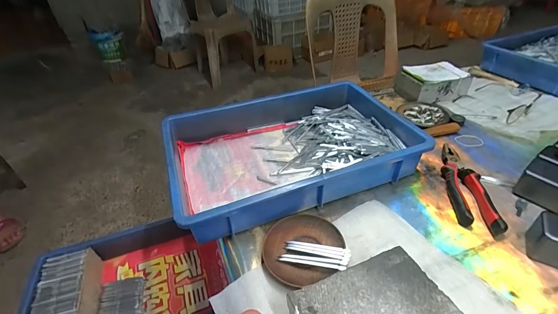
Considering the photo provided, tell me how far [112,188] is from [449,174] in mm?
1370

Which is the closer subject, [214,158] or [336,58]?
[214,158]

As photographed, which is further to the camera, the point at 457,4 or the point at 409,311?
the point at 457,4

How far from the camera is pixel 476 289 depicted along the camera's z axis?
14.73 inches

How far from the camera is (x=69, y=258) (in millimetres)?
695

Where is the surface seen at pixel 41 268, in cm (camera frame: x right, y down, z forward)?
(-54.2, 25.4, 67.7)

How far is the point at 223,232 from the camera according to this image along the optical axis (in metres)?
0.442

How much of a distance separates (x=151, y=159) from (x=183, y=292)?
1031 mm

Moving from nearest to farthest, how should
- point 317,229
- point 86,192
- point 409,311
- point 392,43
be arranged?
point 409,311, point 317,229, point 392,43, point 86,192

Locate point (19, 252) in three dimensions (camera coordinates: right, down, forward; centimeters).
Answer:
(-98.7, 36.6, 113.2)

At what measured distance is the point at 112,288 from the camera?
0.699m

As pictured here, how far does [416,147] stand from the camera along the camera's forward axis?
48.4 centimetres

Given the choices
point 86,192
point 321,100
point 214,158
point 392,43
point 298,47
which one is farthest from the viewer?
point 298,47

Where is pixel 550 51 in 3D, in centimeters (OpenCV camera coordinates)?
(80.7, -31.5, 88.3)

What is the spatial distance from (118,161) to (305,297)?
63.50 inches

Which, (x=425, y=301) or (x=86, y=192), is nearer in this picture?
(x=425, y=301)

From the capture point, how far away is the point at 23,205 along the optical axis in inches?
53.32

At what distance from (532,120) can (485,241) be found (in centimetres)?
41.9

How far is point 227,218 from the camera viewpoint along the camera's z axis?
41.9 cm

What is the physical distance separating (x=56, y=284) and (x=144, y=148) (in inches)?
42.27

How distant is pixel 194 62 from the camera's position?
7.334 feet

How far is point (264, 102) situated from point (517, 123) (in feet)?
1.859

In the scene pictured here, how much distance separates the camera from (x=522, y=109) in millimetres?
656
